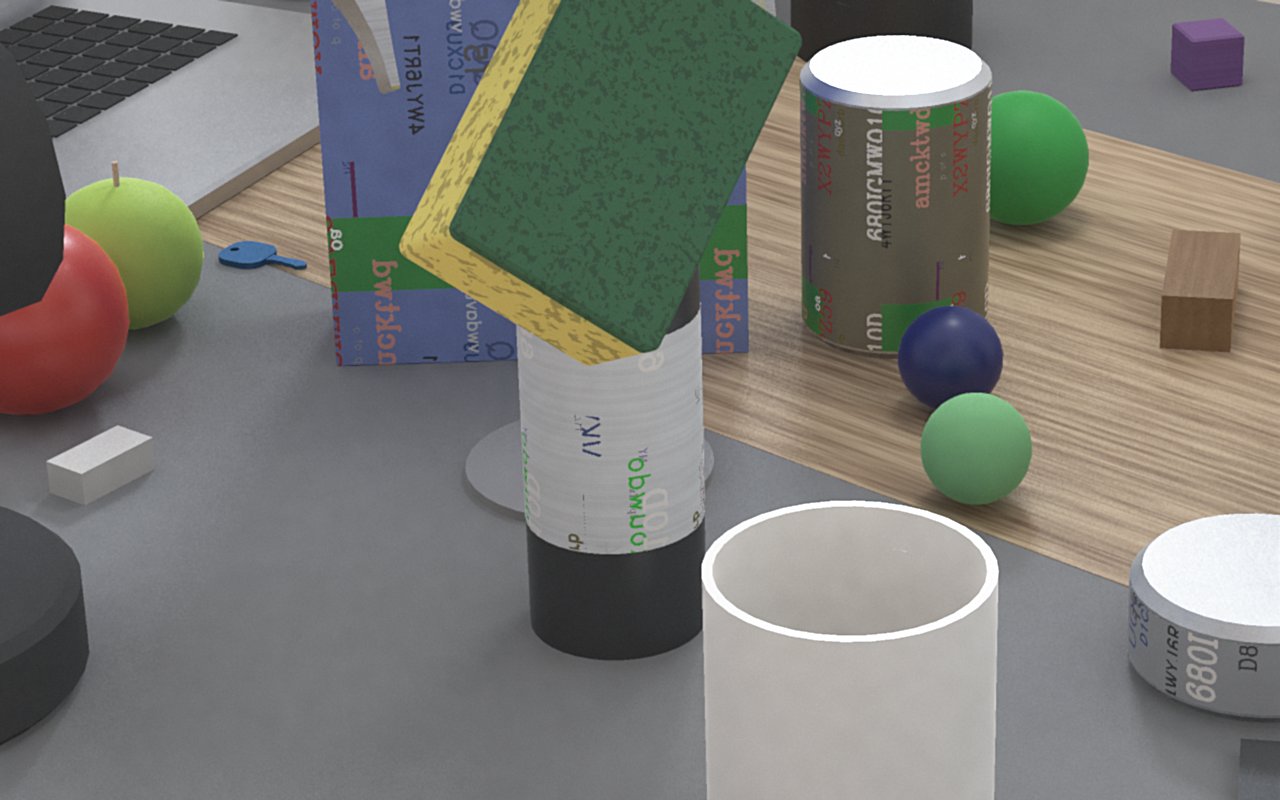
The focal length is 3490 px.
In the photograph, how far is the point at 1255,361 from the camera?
1354 mm

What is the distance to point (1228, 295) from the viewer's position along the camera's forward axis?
4.446 feet

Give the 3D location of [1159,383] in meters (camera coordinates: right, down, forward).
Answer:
(0.199, -0.006, 1.338)

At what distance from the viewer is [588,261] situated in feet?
2.576

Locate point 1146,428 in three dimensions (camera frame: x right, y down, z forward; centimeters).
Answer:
(18.9, 1.1, 130.3)

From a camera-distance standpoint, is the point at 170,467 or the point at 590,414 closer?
the point at 590,414

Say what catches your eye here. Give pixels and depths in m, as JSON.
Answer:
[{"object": "can", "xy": [892, 188], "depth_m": 1.330}, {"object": "block", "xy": [1207, 54], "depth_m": 1.617}]

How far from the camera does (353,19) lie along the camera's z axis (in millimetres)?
788

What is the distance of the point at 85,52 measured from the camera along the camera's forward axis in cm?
167.7

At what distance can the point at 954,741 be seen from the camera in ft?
3.307

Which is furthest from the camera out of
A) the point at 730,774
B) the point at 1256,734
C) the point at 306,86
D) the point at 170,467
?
the point at 306,86

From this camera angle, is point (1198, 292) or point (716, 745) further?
point (1198, 292)

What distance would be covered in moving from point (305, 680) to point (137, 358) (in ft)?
0.900

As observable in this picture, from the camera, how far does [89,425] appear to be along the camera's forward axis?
52.42 inches

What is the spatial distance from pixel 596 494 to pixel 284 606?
0.436 feet

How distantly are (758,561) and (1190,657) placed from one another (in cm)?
15.2

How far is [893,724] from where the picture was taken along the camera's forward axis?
0.994 meters

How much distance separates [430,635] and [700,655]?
0.303 feet
